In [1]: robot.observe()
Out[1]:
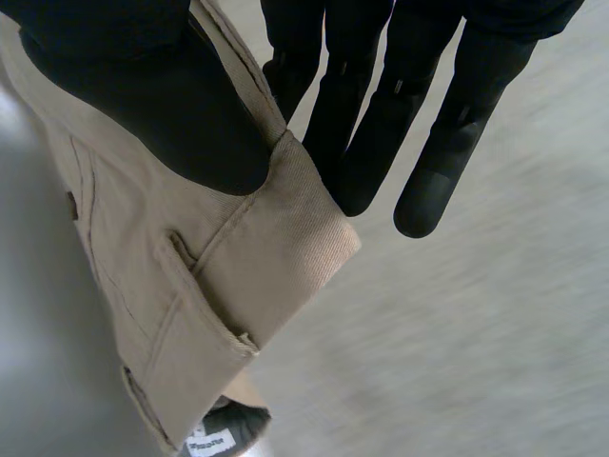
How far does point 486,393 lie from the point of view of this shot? 18.8 inches.
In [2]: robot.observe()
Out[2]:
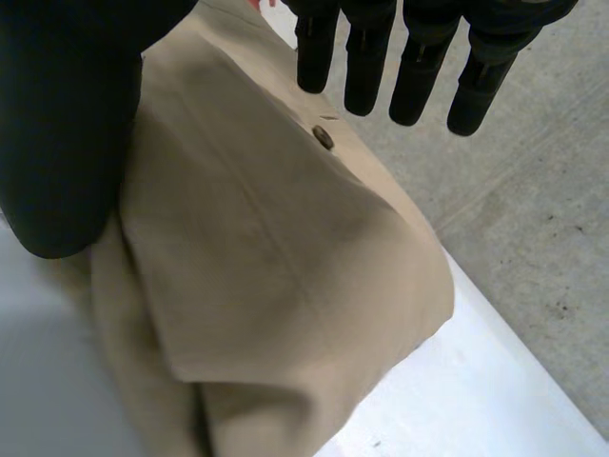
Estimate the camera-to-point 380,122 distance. 30.2 inches.
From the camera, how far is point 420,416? 7.4 inches.
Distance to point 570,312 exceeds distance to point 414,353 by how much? 11.9 inches.
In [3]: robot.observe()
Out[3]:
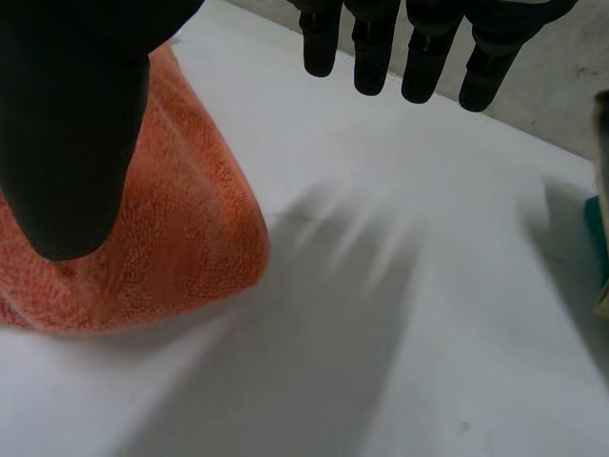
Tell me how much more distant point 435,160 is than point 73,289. 9.7 inches.
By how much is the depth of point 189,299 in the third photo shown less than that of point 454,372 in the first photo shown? 12.8 inches.
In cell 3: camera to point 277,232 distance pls 9.0 inches.
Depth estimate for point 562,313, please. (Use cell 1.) 18.7 inches.
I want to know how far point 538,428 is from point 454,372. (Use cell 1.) 4.5 inches.
